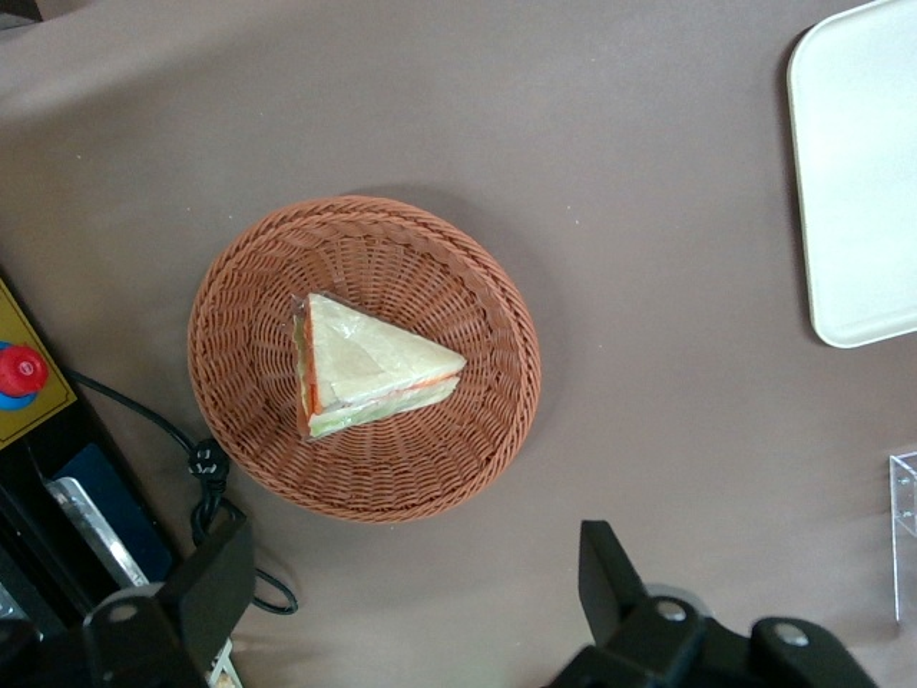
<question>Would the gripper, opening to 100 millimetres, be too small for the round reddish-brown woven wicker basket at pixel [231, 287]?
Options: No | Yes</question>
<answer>Yes</answer>
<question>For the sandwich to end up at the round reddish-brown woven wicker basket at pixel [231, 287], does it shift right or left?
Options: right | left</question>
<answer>left</answer>
